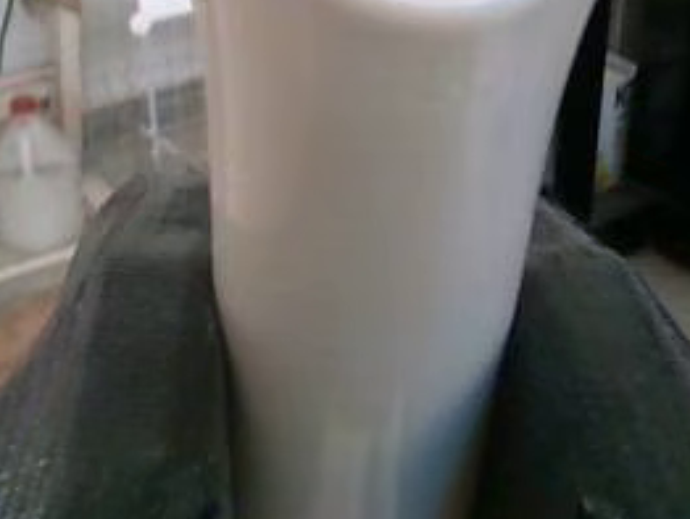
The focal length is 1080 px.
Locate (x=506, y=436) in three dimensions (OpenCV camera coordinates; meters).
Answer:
(0.011, 0.012, 0.077)

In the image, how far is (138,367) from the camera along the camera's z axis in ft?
0.225

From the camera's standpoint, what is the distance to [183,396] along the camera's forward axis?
6.8 cm

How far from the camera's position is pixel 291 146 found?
6.1 centimetres

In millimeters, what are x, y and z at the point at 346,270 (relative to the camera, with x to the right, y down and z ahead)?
(0, 0, 64)

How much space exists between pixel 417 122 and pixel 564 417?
0.024 metres

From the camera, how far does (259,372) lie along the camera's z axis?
0.071 metres

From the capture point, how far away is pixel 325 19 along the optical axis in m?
0.056

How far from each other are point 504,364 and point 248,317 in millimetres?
20

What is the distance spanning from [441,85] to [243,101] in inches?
0.45

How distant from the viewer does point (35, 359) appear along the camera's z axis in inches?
2.90

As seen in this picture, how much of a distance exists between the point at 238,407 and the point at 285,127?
2.3cm

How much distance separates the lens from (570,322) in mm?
77

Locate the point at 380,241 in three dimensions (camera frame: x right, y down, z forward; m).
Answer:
(0.002, -0.001, 0.063)

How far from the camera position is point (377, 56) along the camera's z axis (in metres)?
0.057

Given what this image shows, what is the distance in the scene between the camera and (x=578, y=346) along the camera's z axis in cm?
7.5
